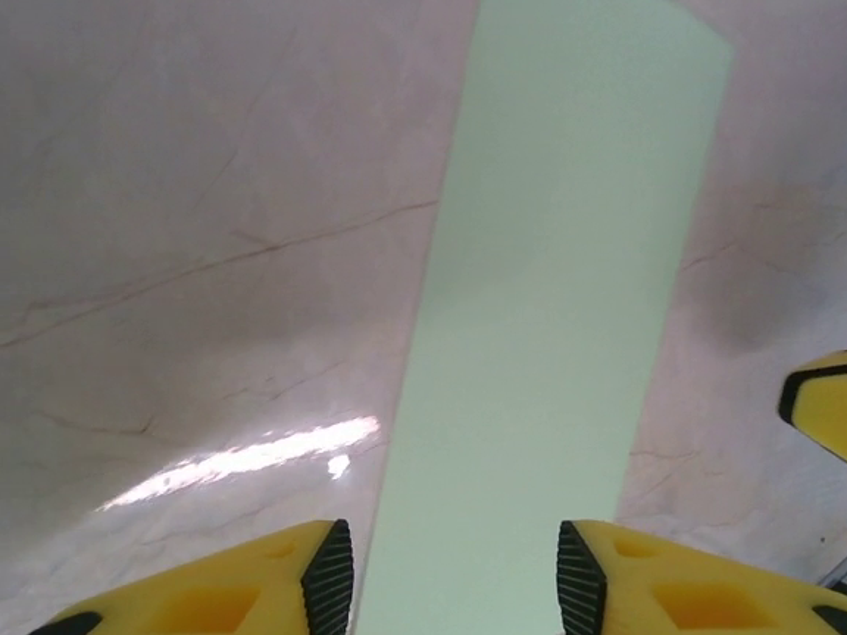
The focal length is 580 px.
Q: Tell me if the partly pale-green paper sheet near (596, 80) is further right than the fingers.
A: Yes.
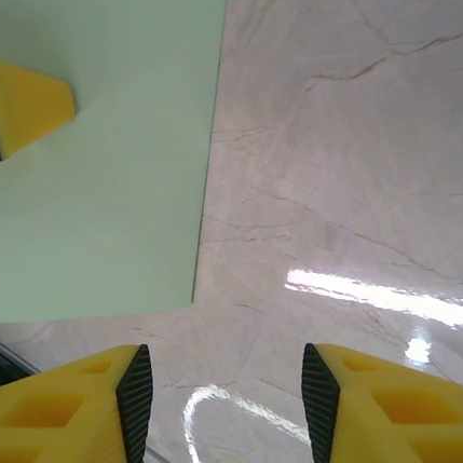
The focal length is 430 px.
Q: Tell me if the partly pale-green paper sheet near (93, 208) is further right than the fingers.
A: No.
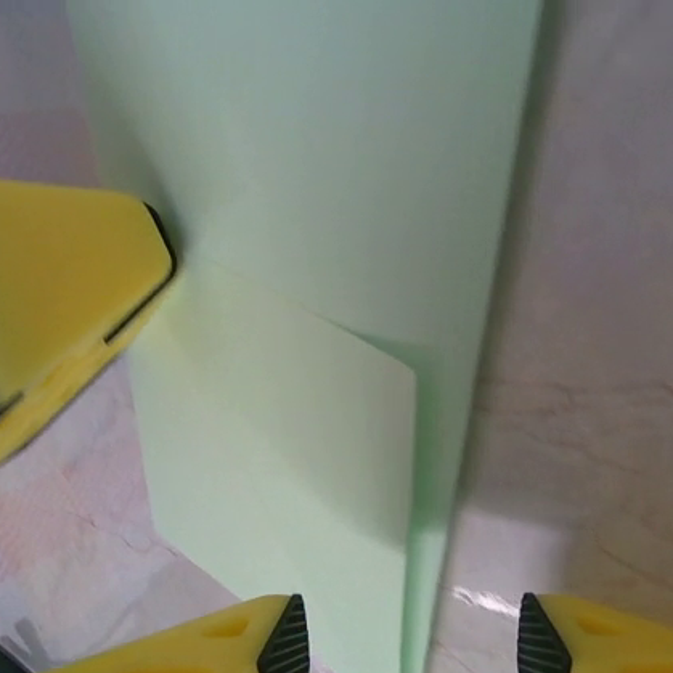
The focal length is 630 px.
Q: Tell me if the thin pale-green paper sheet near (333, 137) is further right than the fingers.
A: No.
